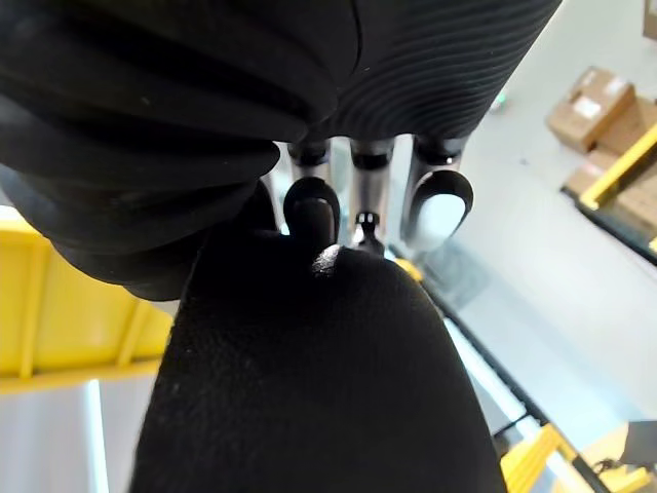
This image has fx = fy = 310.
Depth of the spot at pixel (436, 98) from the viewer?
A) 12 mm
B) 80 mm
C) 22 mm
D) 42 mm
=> B
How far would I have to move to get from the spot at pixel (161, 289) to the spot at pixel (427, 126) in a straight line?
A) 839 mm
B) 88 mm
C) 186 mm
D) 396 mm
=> B
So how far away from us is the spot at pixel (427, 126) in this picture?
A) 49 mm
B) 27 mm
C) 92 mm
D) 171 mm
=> C
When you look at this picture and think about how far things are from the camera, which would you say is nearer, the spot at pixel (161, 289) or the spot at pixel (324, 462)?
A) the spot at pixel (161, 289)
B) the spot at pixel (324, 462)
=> B
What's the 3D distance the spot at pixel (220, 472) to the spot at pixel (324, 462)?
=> 13 mm
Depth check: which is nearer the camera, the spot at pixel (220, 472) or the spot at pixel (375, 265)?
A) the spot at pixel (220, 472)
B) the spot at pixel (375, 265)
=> A
